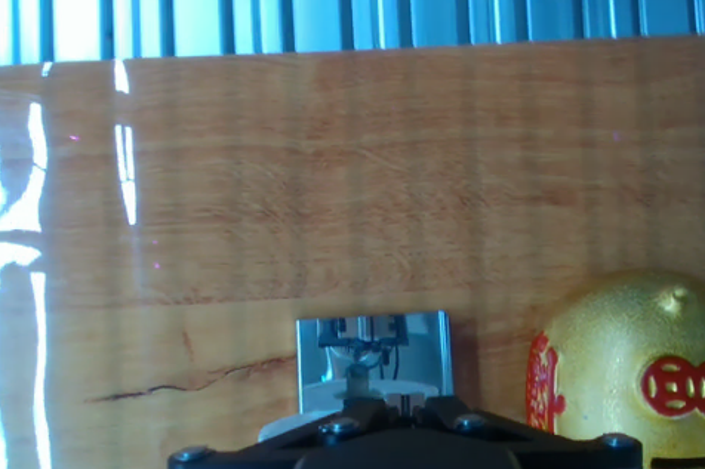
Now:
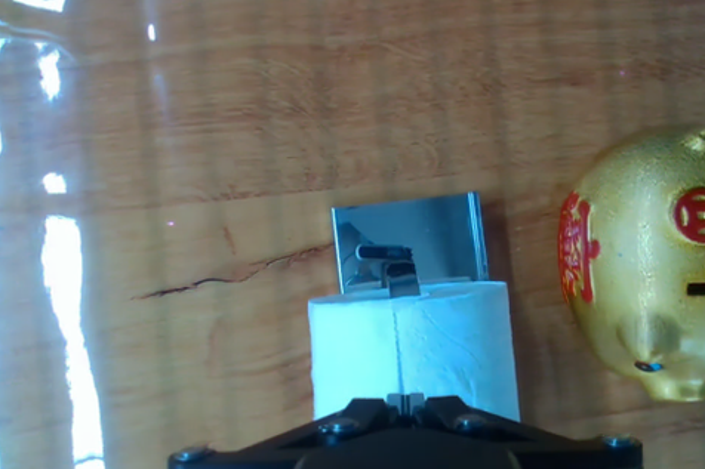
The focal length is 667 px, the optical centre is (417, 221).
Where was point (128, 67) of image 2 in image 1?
[96, 161]
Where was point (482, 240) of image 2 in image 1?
[450, 361]
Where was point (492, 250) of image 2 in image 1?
[460, 371]
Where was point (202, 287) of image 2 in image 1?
[156, 394]
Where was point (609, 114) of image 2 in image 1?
[589, 236]
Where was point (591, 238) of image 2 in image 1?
[557, 392]
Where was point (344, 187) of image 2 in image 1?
[311, 296]
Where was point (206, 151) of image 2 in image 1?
[171, 252]
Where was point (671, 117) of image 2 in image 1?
[652, 243]
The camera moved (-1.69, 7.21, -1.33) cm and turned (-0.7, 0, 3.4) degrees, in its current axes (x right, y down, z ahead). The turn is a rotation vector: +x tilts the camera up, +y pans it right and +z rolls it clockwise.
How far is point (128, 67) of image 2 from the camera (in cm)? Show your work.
Same point in image 1: (96, 161)
Lens distortion: small
Without the rotation = (96, 161) rotated by (0.7, 0, -3.4) degrees = (92, 172)
Shift in y = 172 - 67 = 105 px
Pixels from centre = 172 - 221 = -49 px
Depth = (focal length * move down - pixels from centre * move ahead) / shift = (667 * 7.21 - (-49) * (-1.33)) / 105 = (4809.07 - 65.17) / 105 = 4743.9 / 105 = 45.2 cm
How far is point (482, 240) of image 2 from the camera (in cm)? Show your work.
Same point in image 1: (450, 361)
Lens distortion: small
Without the rotation = (450, 361) rotated by (0.7, 0, -3.4) degrees = (458, 350)
Shift in y = 350 - 240 = 110 px
Pixels from centre = 350 - 221 = 129 px
Depth = (focal length * move down - pixels from centre * move ahead) / shift = (667 * 7.21 - 129 * (-1.33)) / 110 = (4809.07 - (-171.57)) / 110 = 4980.64 / 110 = 45.3 cm
